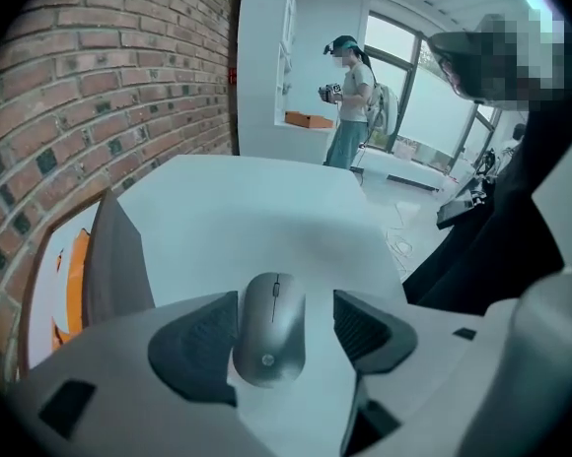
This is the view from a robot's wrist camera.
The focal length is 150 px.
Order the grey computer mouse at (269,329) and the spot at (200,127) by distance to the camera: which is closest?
the grey computer mouse at (269,329)
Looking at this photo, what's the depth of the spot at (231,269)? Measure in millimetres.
approx. 177 millimetres
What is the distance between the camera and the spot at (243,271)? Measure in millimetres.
approx. 177 millimetres
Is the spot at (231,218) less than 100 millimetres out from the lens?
no
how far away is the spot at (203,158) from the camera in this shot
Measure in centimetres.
approx. 41.5 centimetres
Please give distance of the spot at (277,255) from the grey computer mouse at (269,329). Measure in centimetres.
approx. 9.7 centimetres
